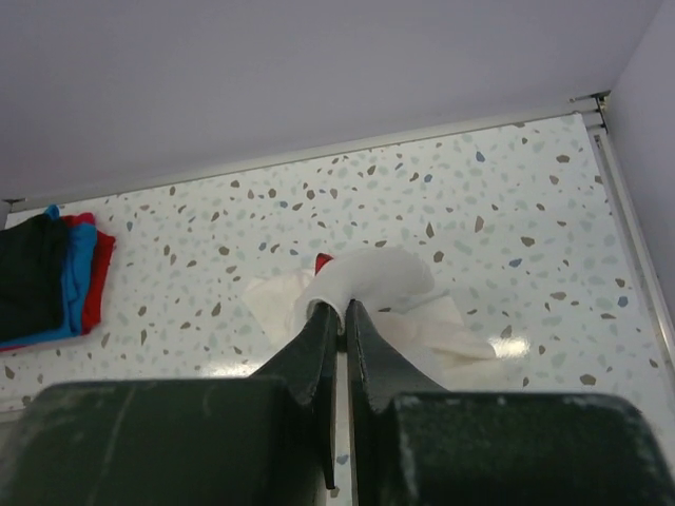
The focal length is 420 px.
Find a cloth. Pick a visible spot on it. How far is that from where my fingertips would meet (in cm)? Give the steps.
Where the fingertips would meet: at (341, 309), depth ≈ 14.9 cm
Cloth: at (34, 247), depth ≈ 64.9 cm
Ahead = object depth - fingertip depth = 64.9 - 14.9 = 50.0 cm
Right of the fingertips ≈ -49.2 cm
Down from the fingertips ≈ -3.7 cm
Distance = sqrt(ahead^2 + right^2 + down^2) = sqrt(50.0^2 + (-49.2)^2 + (-3.7)^2) = 70.2 cm
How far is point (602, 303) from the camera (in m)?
0.56
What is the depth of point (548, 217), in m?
0.61
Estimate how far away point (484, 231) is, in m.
0.63
